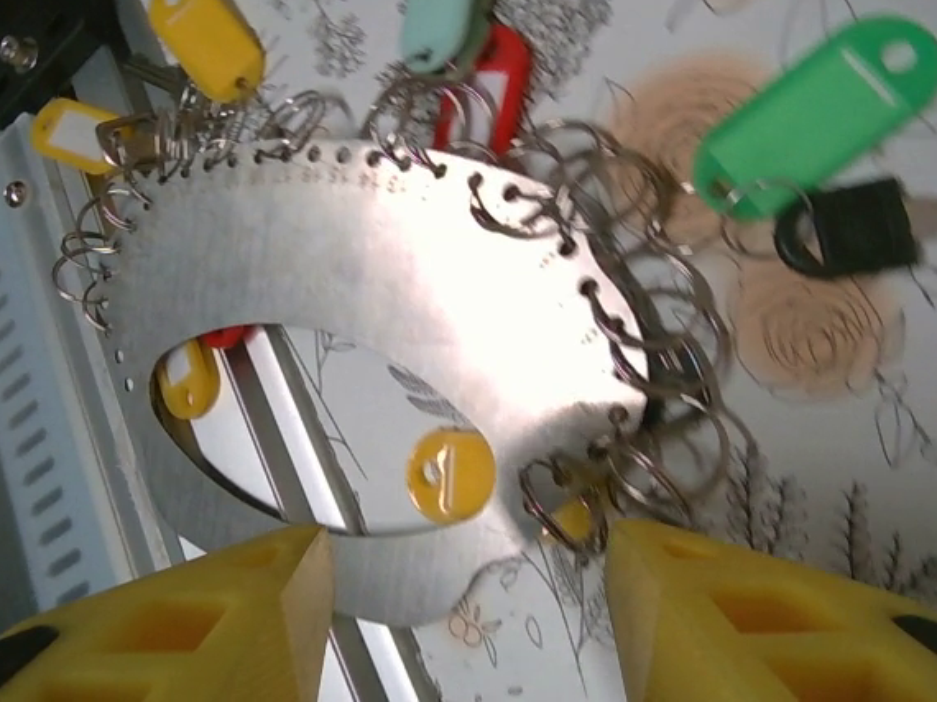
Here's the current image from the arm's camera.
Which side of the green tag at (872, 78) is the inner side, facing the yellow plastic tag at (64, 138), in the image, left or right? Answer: left
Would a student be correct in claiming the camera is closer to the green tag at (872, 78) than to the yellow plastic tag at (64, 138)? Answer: yes
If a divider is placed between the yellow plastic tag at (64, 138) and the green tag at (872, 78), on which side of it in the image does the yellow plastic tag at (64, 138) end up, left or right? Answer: left
